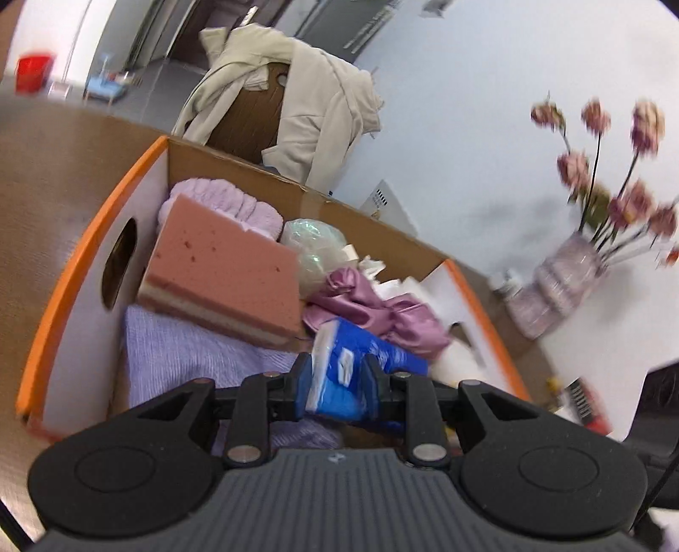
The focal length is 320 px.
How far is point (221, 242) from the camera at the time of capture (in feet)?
0.602

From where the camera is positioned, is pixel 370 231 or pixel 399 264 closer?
pixel 370 231

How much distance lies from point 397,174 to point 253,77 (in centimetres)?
77.7

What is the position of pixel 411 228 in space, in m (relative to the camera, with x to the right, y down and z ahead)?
(0.267, -0.202, 1.130)

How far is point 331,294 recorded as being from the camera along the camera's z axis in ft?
0.784

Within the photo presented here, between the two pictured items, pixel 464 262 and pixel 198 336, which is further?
pixel 464 262

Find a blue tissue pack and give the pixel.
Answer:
[340,383]

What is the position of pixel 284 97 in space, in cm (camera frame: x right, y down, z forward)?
(-14.8, -50.9, 75.3)

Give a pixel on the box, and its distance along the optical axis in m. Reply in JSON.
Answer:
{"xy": [76, 271], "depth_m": 0.095}

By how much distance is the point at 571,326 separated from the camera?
0.566m

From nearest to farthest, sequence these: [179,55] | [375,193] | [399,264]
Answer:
[399,264] < [375,193] < [179,55]

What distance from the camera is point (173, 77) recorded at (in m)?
2.592

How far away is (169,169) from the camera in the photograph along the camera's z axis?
21.7 cm

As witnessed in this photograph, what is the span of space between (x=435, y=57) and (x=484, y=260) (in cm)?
117.8

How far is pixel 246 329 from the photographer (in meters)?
0.175

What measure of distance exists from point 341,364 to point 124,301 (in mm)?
127

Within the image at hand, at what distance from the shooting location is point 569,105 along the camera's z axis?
635 millimetres

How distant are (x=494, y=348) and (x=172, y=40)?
15.151 feet

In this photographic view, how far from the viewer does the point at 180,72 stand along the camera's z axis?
282.5 cm
